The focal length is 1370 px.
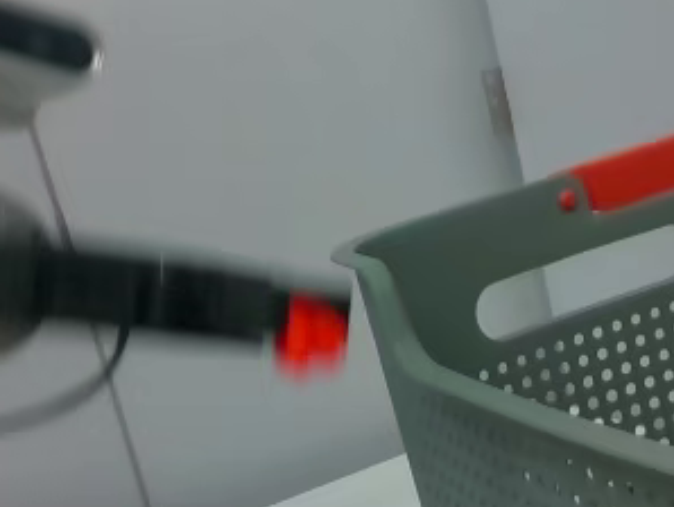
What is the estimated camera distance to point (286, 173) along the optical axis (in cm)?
89.5

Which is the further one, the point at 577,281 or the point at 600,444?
the point at 577,281

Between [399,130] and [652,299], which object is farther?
[399,130]

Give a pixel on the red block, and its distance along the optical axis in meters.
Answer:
[310, 331], 0.515 meters

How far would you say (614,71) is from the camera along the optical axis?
2.603ft

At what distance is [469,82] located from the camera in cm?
92.2

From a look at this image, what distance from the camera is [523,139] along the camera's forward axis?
902mm

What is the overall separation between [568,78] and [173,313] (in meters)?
0.416

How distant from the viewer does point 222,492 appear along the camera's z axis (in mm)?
910

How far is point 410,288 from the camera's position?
0.577 m

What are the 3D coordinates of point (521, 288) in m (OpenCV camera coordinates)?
(0.129, 0.024, 0.954)

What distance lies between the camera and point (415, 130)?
916mm

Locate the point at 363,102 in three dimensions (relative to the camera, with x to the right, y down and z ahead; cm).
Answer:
(1.7, -9.8, 90.3)

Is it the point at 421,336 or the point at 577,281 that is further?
the point at 577,281

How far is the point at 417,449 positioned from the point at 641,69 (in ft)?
1.084

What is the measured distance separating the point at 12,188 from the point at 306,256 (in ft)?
0.628

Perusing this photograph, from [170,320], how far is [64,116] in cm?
38.3

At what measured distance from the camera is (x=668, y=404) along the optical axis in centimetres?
63.3
